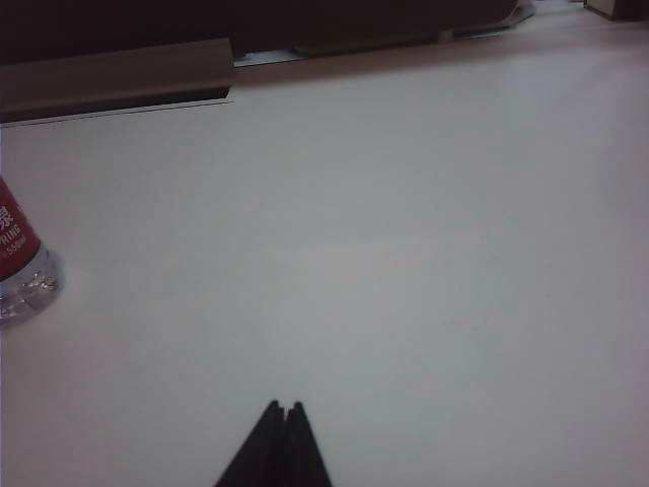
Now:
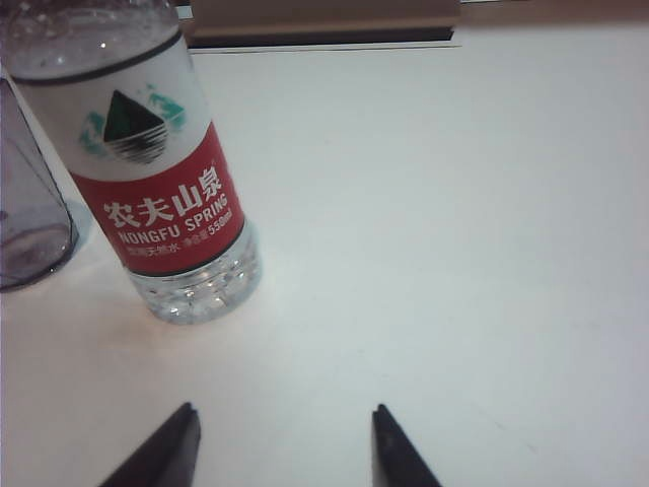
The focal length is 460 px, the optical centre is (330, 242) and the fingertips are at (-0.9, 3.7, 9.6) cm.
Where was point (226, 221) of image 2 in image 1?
[21, 244]
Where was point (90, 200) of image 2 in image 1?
out of view
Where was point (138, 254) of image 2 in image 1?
out of view
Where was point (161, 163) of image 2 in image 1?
out of view
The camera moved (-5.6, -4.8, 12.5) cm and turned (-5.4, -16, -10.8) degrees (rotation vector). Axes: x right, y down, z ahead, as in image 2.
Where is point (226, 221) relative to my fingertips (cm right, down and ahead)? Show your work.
Same point in image 1: (21, 244)
Lens distortion: small
With the camera's turn undone = (21, 244) rotated by (5.4, 16, 10.8) degrees = (187, 163)
Disparity in y = 163 − 221 = -58 px
Pixels from centre = 163 − 242 = -79 px
Depth = (focal length × move down − pixels from centre × move ahead) ÷ disparity = (460 × (-4.8) − (-79) × 12.5) ÷ (-58) = (-2208 − (-987.5)) ÷ (-58) = -1220.5 ÷ (-58) = 21.0 cm
Right of the camera = (x − centre x) × depth ÷ focal length = (226 − 330) × 21.0 ÷ 460 = -4.7 cm
Down from the camera = (y − centre y) × depth ÷ focal length = (221 − 242) × 21.0 ÷ 460 = -1.0 cm
From the fingertips = (right, down, depth) − fingertips = (-4.7, -1.0, 21.0) − (-0.9, 3.7, 9.6) = (-3.8, -4.7, 11.4) cm
Would closing now pinch that exact spot? no
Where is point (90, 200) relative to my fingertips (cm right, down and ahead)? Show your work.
Same point in image 1: out of view, so can't triangulate
Depth ≈ 18.7 cm
Right of the camera = (x − centre x) × depth ÷ focal length = (90 − 330) × 18.7 ÷ 460 = -9.8 cm
Down from the camera = (y − centre y) × depth ÷ focal length = (200 − 242) × 18.7 ÷ 460 = -1.7 cm
From the fingertips = (right, down, depth) − fingertips = (-9.8, -1.7, 18.7) − (-0.9, 3.7, 9.6) = (-8.9, -5.4, 9.1) cm
Would closing now pinch that exact spot? no
